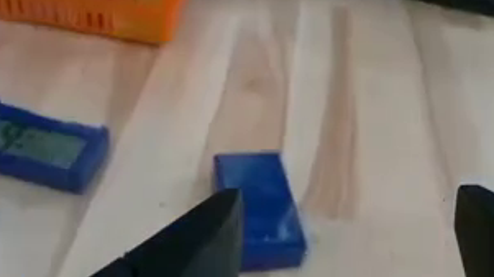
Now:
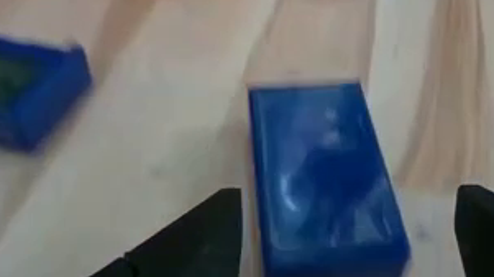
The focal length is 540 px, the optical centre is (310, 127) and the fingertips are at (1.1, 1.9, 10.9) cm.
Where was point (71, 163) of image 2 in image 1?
[105, 200]
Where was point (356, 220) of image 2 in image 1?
[278, 229]
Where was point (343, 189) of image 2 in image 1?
[269, 211]
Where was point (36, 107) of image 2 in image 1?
[85, 164]
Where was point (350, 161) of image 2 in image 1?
[274, 197]
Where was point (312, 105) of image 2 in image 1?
[251, 165]
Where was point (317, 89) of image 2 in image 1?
[253, 155]
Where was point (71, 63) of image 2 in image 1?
[101, 136]
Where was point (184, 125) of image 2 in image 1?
[173, 177]
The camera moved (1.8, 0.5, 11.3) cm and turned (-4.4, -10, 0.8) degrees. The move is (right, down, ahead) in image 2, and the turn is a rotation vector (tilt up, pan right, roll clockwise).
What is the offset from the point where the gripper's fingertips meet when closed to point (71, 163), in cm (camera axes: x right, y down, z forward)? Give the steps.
Match in image 1: (105, 200)
Lens distortion: small
Corrected for the turn = (105, 200) rotated by (4.4, 10, -0.8) degrees = (209, 158)
Disparity in x = 209 − 71 = 138 px
Pixels from centre = 209 − 310 = -101 px
Depth = (focal length × move right − pixels from centre × move ahead) ÷ disparity = (540 × 1.8 − (-101) × 11.3) ÷ 138 = (972 − (-1141.3)) ÷ 138 = 2113.3 ÷ 138 = 15.3 cm
Right of the camera = (x − centre x) × depth ÷ focal length = (71 − 310) × 15.3 ÷ 540 = -6.8 cm
Down from the camera = (y − centre y) × depth ÷ focal length = (163 − 127) × 15.3 ÷ 540 = 1.0 cm
Offset = (right, down, depth) − fingertips = (-6.8, 1.0, 15.3) − (1.1, 1.9, 10.9) = (-7.9, -0.9, 4.4) cm
Between the fingers? no
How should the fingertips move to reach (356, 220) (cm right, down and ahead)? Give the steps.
Match in image 1: (278, 229)
Lens distortion: small
Corrected for the turn = (278, 229) rotated by (4.4, 10, -0.8) degrees = (374, 187)
Disparity in y = 187 − 220 = -33 px
Pixels from centre = 187 − 127 = 60 px
Depth = (focal length × move down − pixels from centre × move ahead) ÷ disparity = (540 × 0.5 − 60 × 11.3) ÷ (-33) = (270 − 678) ÷ (-33) = -408 ÷ (-33) = 12.4 cm
Right of the camera = (x − centre x) × depth ÷ focal length = (356 − 310) × 12.4 ÷ 540 = 1.1 cm
Down from the camera = (y − centre y) × depth ÷ focal length = (220 − 127) × 12.4 ÷ 540 = 2.1 cm
Offset = (right, down, depth) − fingertips = (1.1, 2.1, 12.4) − (1.1, 1.9, 10.9) = (0.0, 0.2, 1.5) cm
Between the fingers? maybe
